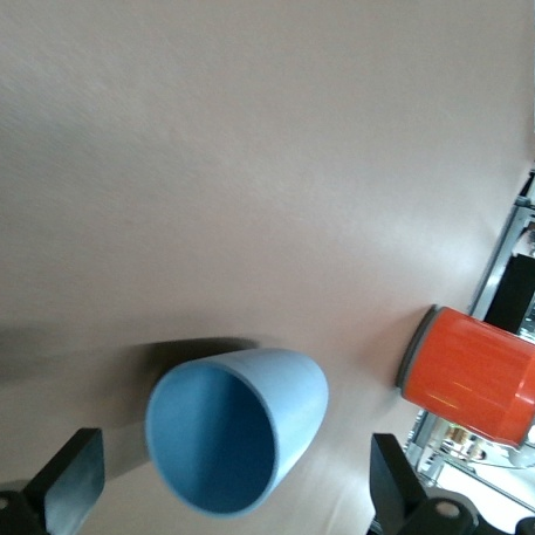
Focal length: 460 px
Q: What's the approach distance from the fingertips to the light-blue cup (mm)? Digits only.
A: 99
Q: Gripper pointing at the light-blue cup with under 10 millimetres of offset from its axis? (yes/no)
A: no
